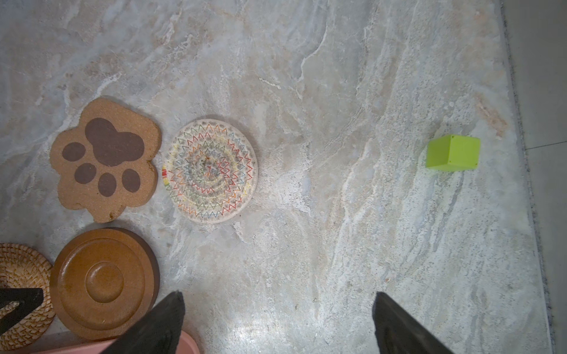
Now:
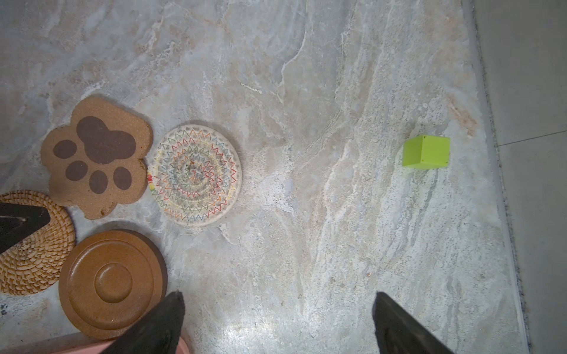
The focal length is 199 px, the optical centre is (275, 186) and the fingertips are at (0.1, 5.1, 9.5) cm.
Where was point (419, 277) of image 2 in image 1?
[441, 285]
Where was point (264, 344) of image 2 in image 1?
[276, 348]
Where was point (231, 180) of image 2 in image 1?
[246, 177]
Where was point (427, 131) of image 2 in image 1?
[453, 131]
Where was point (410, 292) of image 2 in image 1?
[431, 301]
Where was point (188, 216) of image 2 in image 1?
[202, 213]
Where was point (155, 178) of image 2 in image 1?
[170, 173]
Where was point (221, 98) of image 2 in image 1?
[238, 92]
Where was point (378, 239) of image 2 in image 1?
[398, 243]
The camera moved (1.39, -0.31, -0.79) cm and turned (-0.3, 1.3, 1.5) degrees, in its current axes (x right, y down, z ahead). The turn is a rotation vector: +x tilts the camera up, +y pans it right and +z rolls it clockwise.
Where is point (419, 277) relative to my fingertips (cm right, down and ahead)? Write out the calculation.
In image 1: (441, 285)
Lens distortion: small
Corrected for the turn = (441, 285) rotated by (0.3, -1.3, -1.5) degrees = (436, 278)
Disparity in x = 436 − 419 = 17 px
Pixels from centre = 436 − 275 = 161 px
Depth = (focal length × move right − pixels from centre × move ahead) / disparity = (199 × 1.39 − 161 × (-0.79)) / 17 = (276.61 − (-127.19)) / 17 = 403.8 / 17 = 23.8 cm
Right of the camera ≈ 17.3 cm
Down from the camera ≈ 10.1 cm
From the fingertips = (right, down, depth) − fingertips = (17.3, 10.1, 23.8) − (0.1, 5.1, 9.5) = (17.2, 5.0, 14.3) cm
Between the fingers? no
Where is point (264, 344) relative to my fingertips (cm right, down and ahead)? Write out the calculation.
In image 1: (276, 348)
Lens distortion: small
Corrected for the turn = (276, 348) rotated by (0.3, -1.3, -1.5) degrees = (276, 346)
Disparity in x = 276 − 264 = 12 px
Pixels from centre = 276 − 275 = 1 px
Depth = (focal length × move right − pixels from centre × move ahead) / disparity = (199 × 1.39 − 1 × (-0.79)) / 12 = (276.61 − (-0.79)) / 12 = 277.4 / 12 = 23.1 cm
Right of the camera ≈ -1.2 cm
Down from the camera ≈ 17.0 cm
From the fingertips = (right, down, depth) − fingertips = (-1.2, 17.0, 23.1) − (0.1, 5.1, 9.5) = (-1.3, 11.9, 13.6) cm
Between the fingers? no
